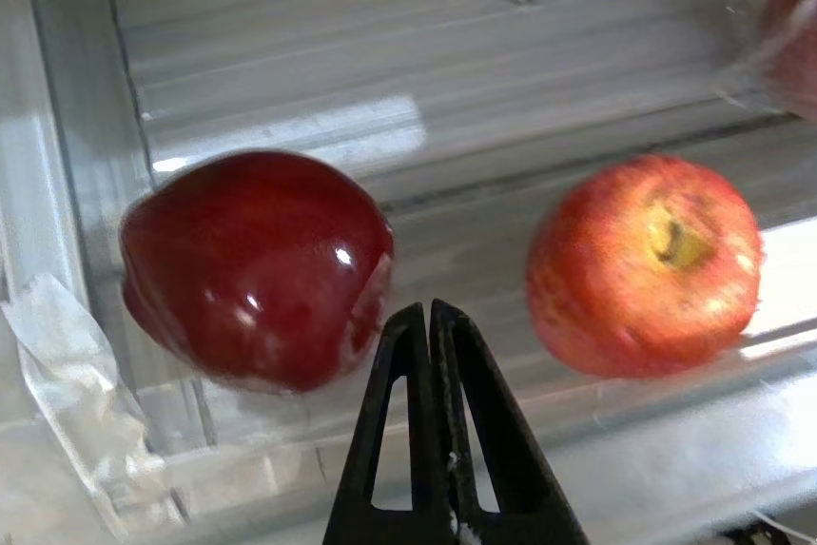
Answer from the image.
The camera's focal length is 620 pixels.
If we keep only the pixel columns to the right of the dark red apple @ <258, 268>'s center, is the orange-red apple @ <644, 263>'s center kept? yes
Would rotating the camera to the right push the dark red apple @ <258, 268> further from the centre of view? yes
